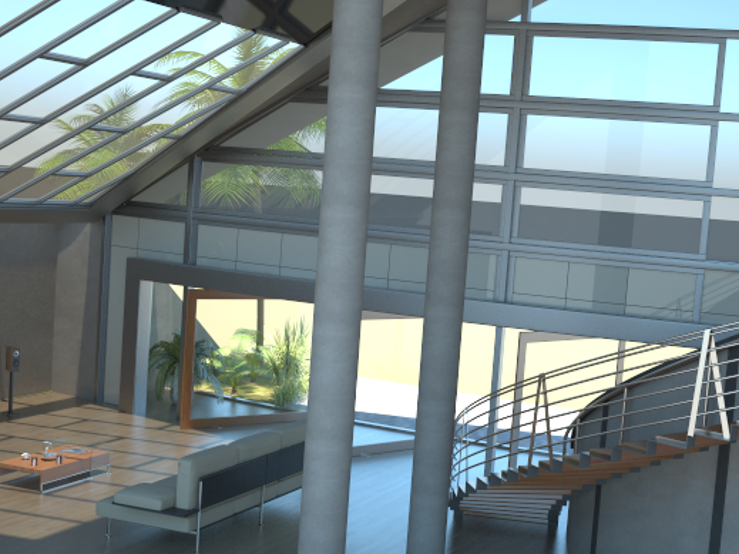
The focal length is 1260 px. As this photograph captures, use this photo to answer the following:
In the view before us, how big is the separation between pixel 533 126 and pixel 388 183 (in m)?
2.13

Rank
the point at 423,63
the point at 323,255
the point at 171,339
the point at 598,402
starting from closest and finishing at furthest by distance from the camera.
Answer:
the point at 323,255
the point at 598,402
the point at 423,63
the point at 171,339

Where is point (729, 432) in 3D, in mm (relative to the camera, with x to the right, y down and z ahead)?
(2677, 1154, 9181)

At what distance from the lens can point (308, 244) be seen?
17272mm

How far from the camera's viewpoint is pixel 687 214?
49.3 feet

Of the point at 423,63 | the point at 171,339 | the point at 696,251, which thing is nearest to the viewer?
the point at 696,251

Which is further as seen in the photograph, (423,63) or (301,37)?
(423,63)

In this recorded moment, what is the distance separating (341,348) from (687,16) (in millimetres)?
7403

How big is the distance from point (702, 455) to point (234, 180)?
917cm

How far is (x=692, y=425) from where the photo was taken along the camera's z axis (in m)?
9.14

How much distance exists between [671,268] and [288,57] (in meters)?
5.32

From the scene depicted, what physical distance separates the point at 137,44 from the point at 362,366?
5.39 metres

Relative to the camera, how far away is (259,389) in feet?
61.1

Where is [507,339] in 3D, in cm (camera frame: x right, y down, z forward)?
(345, 156, 3130)

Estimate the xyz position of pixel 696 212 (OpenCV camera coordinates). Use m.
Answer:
(3.94, -0.78, 14.98)

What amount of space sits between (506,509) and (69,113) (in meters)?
6.65

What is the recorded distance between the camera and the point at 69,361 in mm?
19992

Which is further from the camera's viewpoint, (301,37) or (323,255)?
(301,37)

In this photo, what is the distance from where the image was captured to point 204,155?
18.1 metres

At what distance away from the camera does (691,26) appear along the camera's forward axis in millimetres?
14919

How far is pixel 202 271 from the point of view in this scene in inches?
705

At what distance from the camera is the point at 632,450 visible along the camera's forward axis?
31.6 feet
